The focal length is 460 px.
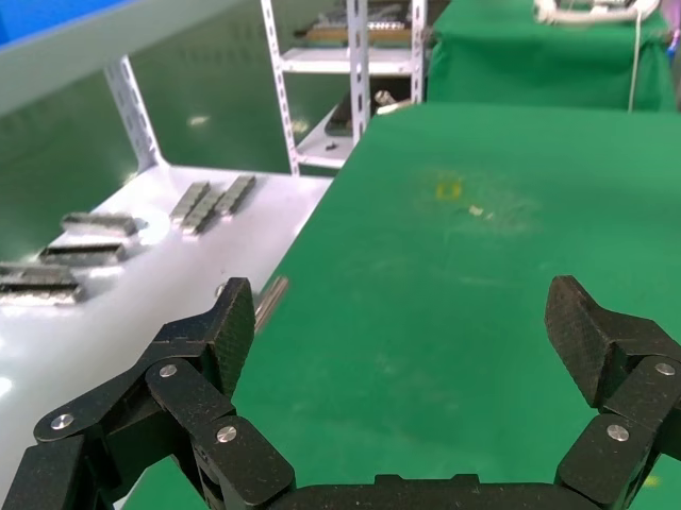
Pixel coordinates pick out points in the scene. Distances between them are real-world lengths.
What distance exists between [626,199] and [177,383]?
0.610m

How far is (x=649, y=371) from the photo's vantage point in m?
0.099

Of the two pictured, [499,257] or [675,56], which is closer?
[499,257]

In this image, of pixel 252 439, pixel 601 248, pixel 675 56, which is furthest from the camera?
pixel 675 56

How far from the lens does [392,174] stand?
2.100 ft

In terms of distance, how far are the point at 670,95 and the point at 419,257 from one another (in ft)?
3.273

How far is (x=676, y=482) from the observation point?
305 mm

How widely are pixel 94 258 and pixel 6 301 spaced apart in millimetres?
121

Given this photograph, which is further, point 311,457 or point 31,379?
point 31,379

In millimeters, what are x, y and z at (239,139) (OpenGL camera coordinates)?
(-540, 624, -2543)

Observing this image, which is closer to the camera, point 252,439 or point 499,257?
point 252,439

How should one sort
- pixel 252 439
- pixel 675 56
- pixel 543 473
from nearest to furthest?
pixel 252 439 → pixel 543 473 → pixel 675 56

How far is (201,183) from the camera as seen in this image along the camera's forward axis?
876 mm

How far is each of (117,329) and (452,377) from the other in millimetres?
444

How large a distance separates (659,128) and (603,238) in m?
0.324

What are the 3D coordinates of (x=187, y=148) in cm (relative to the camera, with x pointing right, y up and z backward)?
(-81.0, 57.0, -251.8)

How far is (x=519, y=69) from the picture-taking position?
3.970 ft

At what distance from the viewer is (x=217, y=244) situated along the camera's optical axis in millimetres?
748

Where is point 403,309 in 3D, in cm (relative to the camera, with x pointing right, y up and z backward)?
(6.2, -5.3, -44.8)

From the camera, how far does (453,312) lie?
0.440m

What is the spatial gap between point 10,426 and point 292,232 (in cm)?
43.4

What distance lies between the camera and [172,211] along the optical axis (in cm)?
81.6

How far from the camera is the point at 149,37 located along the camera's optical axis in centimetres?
29.1
